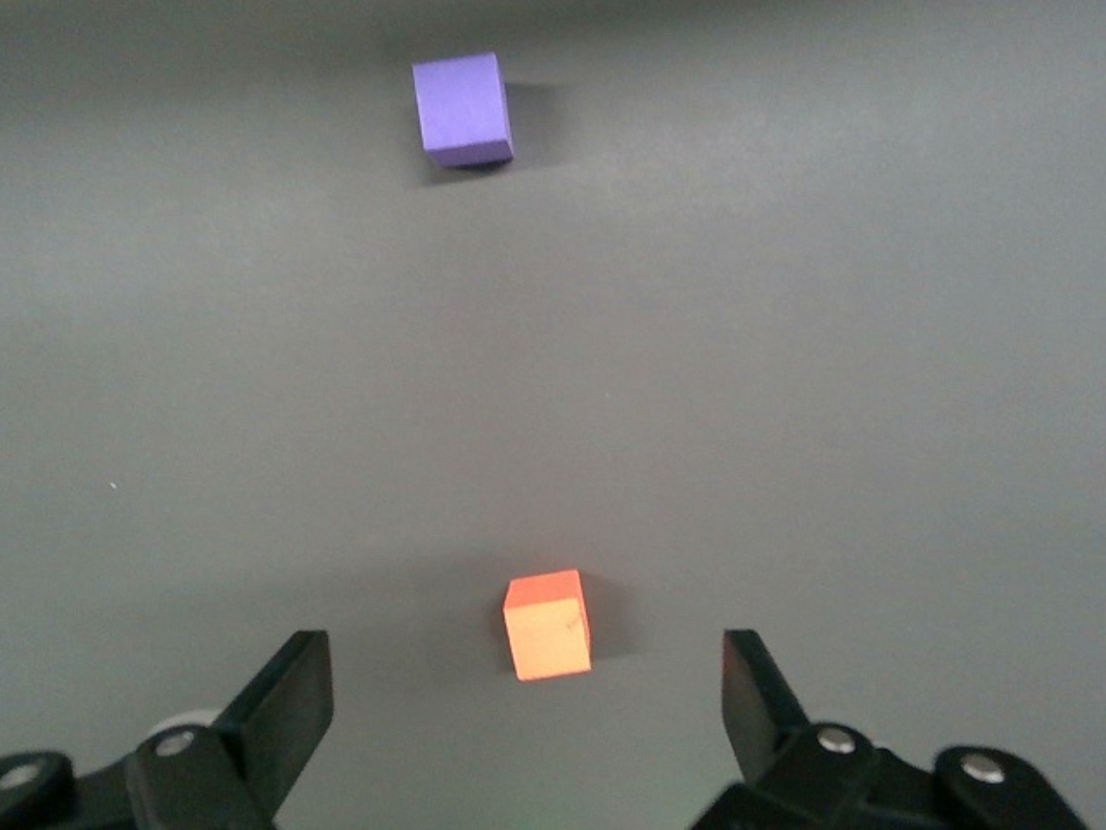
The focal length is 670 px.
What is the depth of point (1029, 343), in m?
0.553
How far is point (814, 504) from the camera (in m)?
0.578
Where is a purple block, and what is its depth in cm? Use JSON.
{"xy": [462, 108], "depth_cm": 48.6}
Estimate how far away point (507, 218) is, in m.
0.552
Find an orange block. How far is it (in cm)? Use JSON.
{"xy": [548, 625], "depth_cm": 54.0}
